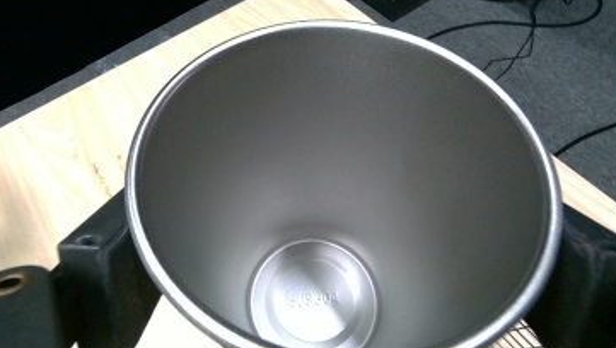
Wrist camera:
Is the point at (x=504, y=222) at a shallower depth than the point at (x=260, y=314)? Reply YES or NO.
YES.
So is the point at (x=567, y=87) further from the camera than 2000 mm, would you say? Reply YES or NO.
NO.
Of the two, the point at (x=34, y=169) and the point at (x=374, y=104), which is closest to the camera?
The point at (x=374, y=104).
